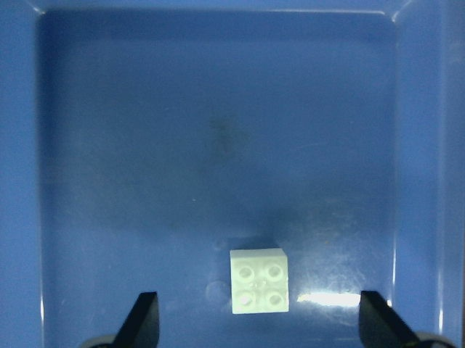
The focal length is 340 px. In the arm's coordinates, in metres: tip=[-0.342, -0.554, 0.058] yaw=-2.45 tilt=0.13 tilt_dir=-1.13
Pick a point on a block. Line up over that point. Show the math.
Block: at (259, 270)
Where the gripper would land: (254, 274)
Gap right in the picture ~ 0.003 m
Gap up in the picture ~ 0.003 m
Picture right, in the arm's axes = (cos(yaw), sin(yaw)) = (cos(-2.45), sin(-2.45)) = (-0.770, -0.638)
Picture up, in the arm's axes = (-sin(yaw), cos(yaw)) = (0.638, -0.770)
Move = gap right * picture right + gap up * picture up = 0.003 * (-0.770, -0.638) + 0.003 * (0.638, -0.770) = (0.000, -0.004) m
Target = tip + move = (-0.342, -0.554) + (0.000, -0.004) = (-0.342, -0.558) m
Length of the move = sqrt(0.000**2 + (-0.004)**2) = 0.004 m
Lined up already (within 0.02 m)? 0.004 < 0.02, so yes
